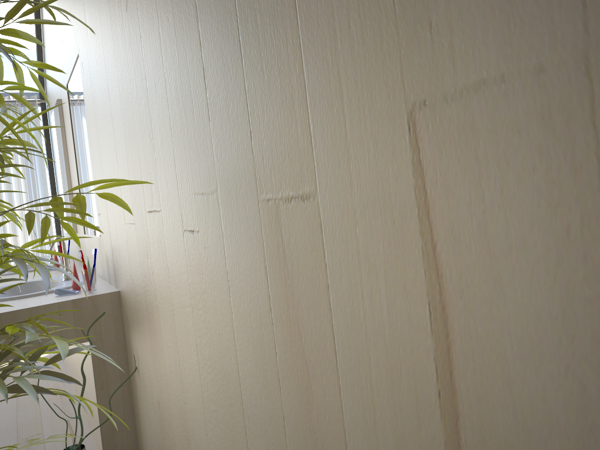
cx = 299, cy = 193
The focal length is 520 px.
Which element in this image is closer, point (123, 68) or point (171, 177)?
point (171, 177)

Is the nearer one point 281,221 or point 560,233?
point 560,233

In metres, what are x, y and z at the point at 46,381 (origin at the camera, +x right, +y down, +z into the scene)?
(-1.72, 1.27, 3.51)

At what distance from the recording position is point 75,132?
286cm

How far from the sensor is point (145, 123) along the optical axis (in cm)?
143

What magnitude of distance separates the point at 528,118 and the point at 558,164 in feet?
0.13

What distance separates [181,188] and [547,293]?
36.4 inches

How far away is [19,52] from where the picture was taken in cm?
103

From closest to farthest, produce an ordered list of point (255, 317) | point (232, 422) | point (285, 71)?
point (285, 71) → point (255, 317) → point (232, 422)

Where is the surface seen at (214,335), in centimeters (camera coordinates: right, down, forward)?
(-18, 30, 109)

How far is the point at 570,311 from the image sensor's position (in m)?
0.37

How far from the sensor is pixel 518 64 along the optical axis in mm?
389

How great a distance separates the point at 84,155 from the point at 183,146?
1.74 metres

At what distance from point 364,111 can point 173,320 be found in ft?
3.34

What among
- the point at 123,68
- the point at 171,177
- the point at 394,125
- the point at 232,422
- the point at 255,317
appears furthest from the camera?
the point at 123,68

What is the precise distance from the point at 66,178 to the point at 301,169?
3028 millimetres

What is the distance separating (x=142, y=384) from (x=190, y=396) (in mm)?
659

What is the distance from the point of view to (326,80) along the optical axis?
0.62 meters

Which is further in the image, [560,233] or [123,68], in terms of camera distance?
[123,68]

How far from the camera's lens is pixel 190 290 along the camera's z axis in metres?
1.21

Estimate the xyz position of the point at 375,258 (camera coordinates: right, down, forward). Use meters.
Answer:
(0.08, 0.07, 0.57)

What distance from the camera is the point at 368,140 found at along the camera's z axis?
1.83ft

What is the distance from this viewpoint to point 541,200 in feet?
1.26
